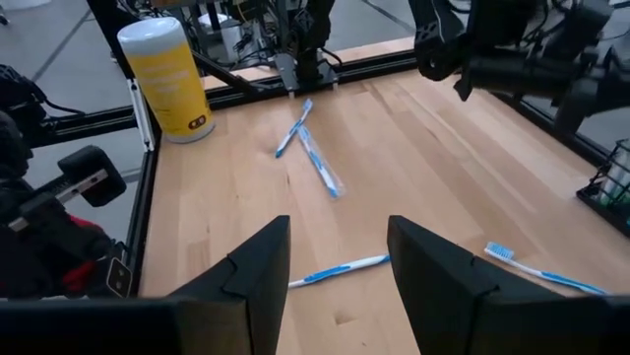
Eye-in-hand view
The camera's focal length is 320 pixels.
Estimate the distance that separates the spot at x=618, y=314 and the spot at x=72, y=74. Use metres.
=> It's about 3.979 metres.
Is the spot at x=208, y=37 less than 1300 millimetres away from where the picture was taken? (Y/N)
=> N
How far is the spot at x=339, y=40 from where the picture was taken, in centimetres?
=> 315.6 centimetres, roughly.
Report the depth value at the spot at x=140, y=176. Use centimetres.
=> Its depth is about 58.9 centimetres.
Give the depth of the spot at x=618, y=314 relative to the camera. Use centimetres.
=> I'd estimate 3.6 centimetres.
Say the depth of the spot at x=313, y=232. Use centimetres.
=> Maybe 46.5 centimetres.
